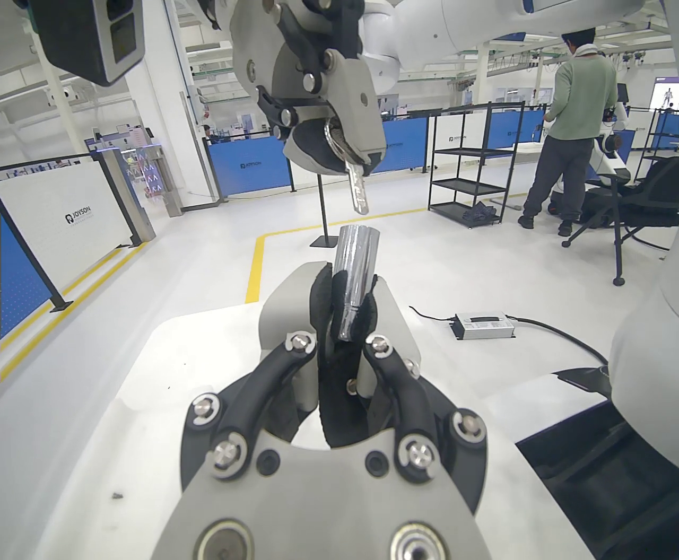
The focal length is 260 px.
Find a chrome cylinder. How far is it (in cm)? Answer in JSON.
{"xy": [355, 276], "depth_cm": 10.8}
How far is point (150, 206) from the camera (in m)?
4.349
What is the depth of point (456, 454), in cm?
6.5
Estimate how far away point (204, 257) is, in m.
2.681
